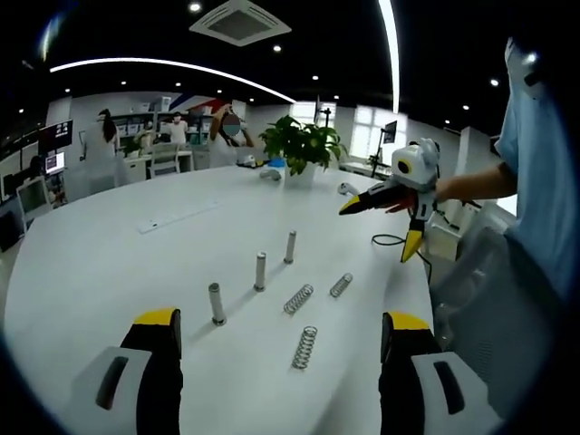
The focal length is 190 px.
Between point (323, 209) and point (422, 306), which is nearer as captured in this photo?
point (422, 306)

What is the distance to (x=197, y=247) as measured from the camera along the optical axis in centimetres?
33.1

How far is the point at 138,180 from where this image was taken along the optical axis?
6.806 feet

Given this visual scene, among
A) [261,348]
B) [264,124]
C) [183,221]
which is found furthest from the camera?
[264,124]

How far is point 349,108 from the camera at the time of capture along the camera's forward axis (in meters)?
4.619

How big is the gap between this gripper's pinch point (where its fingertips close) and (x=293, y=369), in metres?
0.093

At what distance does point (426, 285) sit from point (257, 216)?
434 mm

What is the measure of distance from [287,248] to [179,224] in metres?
0.277

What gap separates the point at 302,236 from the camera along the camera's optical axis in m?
0.420

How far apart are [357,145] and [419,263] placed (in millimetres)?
5321

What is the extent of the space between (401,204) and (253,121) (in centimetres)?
708.3

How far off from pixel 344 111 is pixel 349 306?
232.11 inches

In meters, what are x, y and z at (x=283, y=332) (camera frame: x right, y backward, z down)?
(-0.001, -0.194, 0.123)

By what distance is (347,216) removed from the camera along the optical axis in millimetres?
579

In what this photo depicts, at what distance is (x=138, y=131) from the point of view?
11.756 feet

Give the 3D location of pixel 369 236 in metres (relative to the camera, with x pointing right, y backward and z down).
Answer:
(0.220, -0.459, 0.030)

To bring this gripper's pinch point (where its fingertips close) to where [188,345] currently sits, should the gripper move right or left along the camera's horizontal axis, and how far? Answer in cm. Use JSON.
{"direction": "left", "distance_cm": 10.6}

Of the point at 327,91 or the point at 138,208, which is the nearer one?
the point at 138,208

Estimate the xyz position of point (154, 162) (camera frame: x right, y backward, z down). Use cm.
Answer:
(-193.6, -227.3, -92.2)

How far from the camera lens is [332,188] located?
94.1 cm

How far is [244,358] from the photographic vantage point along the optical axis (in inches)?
6.16

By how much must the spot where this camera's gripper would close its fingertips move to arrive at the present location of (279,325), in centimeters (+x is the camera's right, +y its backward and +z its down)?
(-0.9, -8.7, 6.1)

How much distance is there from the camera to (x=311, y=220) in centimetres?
51.3

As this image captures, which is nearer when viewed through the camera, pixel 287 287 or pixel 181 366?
pixel 181 366

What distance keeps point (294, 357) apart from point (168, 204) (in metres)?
0.551

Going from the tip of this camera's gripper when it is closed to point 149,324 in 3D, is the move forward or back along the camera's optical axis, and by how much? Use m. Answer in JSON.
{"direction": "back", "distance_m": 0.050}

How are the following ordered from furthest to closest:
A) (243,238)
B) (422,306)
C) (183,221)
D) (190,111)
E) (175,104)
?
(175,104), (190,111), (183,221), (243,238), (422,306)
